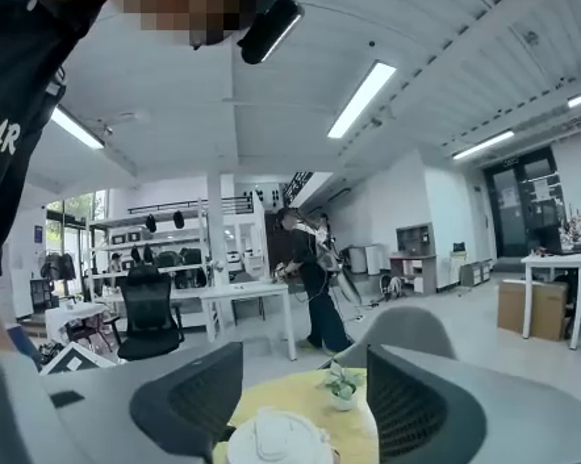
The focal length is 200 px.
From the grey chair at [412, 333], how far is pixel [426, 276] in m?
3.16
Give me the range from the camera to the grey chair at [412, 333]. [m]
0.64
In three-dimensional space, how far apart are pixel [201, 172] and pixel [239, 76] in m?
2.11
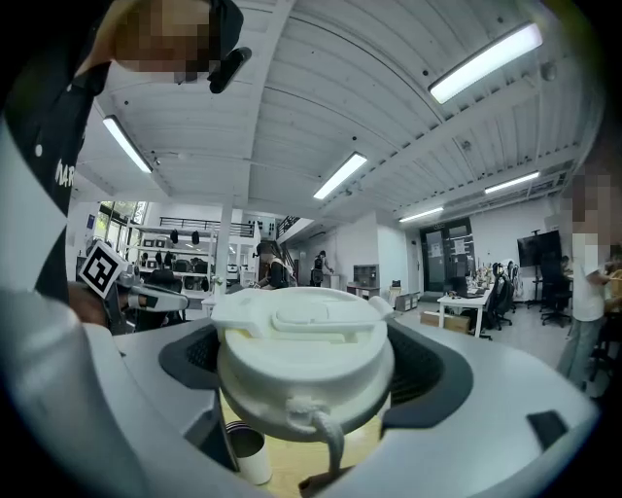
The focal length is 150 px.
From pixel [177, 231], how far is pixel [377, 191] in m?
4.35
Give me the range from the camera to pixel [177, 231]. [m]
2.30
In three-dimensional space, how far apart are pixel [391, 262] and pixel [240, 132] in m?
4.50
